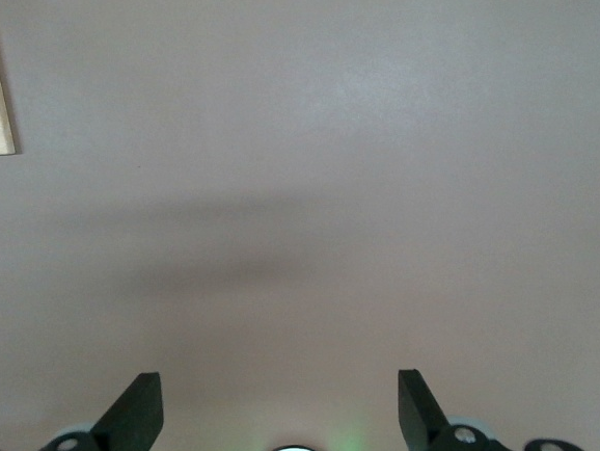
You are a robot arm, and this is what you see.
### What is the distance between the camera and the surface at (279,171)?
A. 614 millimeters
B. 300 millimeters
A.

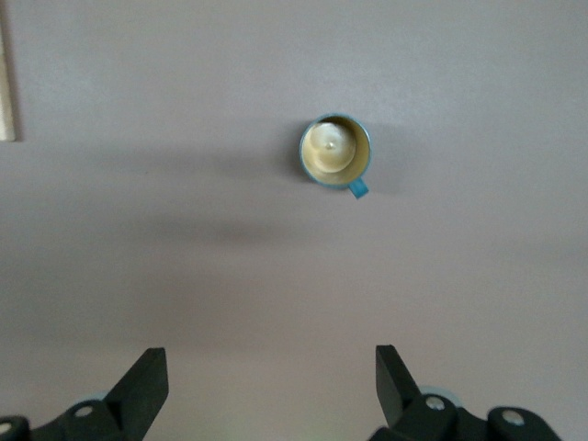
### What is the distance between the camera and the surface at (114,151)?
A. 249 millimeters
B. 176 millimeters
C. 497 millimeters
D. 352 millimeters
C.

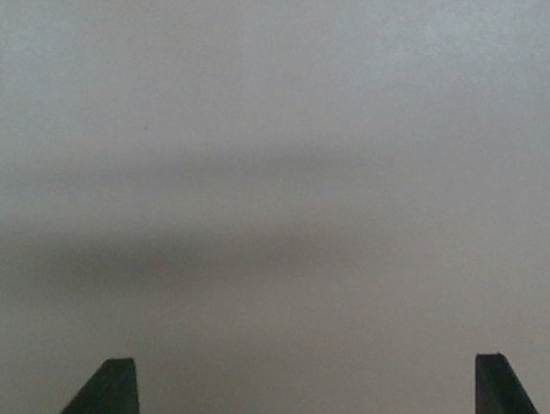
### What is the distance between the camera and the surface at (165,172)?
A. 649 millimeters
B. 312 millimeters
A.

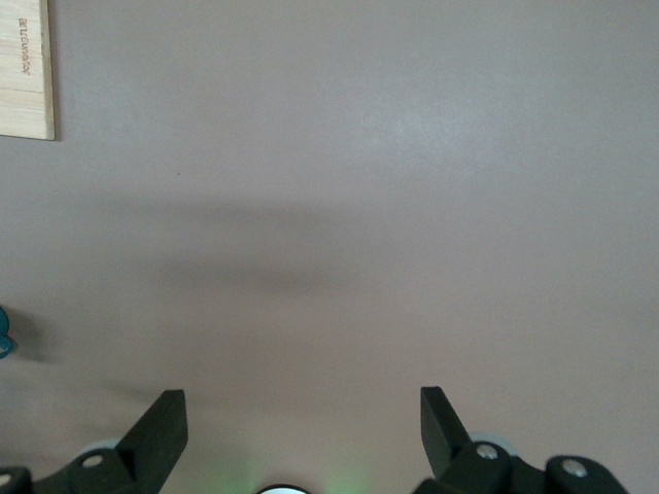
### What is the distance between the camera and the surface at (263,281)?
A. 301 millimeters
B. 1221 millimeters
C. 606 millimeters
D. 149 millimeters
C.

